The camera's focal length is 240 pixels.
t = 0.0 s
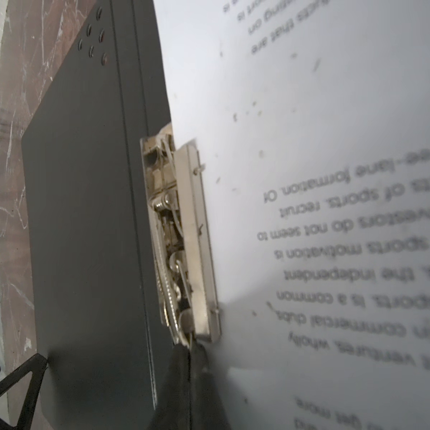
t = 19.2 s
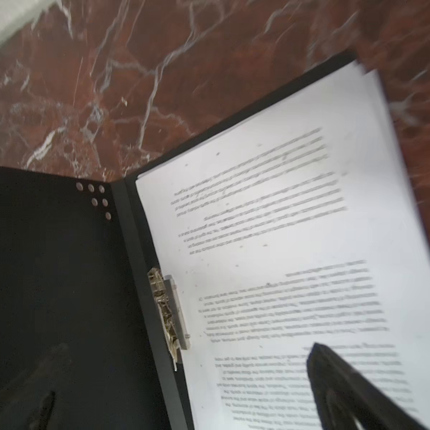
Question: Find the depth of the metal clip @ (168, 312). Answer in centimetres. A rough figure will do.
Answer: 26 cm

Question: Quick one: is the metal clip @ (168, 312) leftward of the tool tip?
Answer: yes

